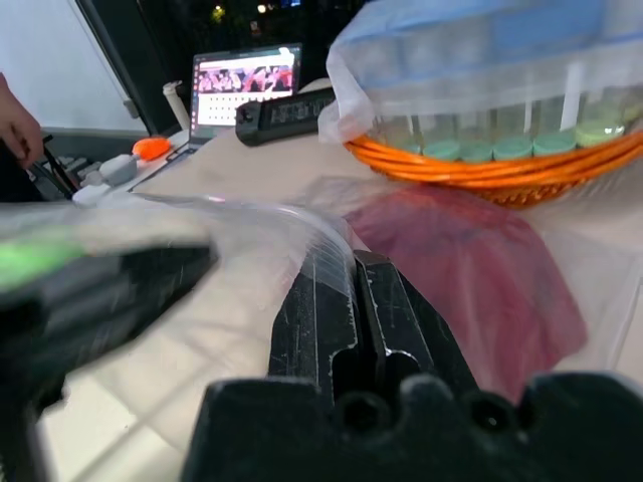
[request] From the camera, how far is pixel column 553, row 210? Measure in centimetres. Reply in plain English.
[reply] Relative to the camera, pixel column 553, row 210 sits at a depth of 33.5 centimetres.
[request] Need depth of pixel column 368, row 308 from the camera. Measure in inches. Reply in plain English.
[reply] Measured from the camera, pixel column 368, row 308 is 2.9 inches away.
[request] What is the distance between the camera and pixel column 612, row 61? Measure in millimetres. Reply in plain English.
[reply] The z-distance from the camera to pixel column 612, row 61 is 280 millimetres.
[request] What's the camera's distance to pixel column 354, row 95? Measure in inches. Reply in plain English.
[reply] Pixel column 354, row 95 sits 13.1 inches from the camera.
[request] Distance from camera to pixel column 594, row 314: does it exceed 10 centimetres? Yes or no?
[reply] Yes.
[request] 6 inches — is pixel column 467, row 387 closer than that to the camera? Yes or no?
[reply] Yes.
